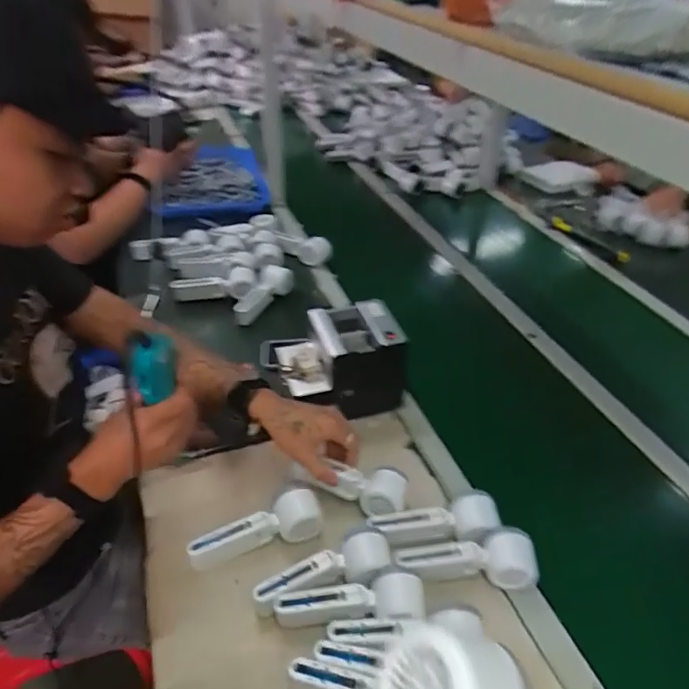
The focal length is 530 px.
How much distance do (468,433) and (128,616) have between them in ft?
3.016

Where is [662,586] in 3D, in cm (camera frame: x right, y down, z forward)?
(81.7, 62.1, 131.2)

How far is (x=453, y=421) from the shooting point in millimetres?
1396

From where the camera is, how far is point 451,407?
137.9 centimetres

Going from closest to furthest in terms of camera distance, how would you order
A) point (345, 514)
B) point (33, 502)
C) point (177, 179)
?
point (33, 502) < point (345, 514) < point (177, 179)

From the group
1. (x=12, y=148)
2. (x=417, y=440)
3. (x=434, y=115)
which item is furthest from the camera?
(x=434, y=115)

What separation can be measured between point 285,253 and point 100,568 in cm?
71.7

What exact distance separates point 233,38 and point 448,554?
79.54 inches

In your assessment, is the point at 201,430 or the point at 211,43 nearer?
the point at 201,430

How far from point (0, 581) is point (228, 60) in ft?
6.699

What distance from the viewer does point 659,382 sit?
1.234 meters

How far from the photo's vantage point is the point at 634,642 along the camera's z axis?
51.63 inches

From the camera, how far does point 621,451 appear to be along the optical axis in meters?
1.316

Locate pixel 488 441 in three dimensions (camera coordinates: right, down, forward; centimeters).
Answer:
(38.7, 26.2, 139.9)

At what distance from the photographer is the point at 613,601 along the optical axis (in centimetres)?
136.2

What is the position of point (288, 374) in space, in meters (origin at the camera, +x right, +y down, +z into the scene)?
(-0.084, 0.047, 0.808)

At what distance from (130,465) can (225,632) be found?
21.8 centimetres

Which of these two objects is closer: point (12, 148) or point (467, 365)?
point (12, 148)

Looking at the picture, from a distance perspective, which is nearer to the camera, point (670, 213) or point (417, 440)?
point (417, 440)

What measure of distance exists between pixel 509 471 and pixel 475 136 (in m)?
0.987

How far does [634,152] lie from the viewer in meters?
0.379

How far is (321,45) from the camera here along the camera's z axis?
6.841 ft

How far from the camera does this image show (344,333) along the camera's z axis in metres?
0.815
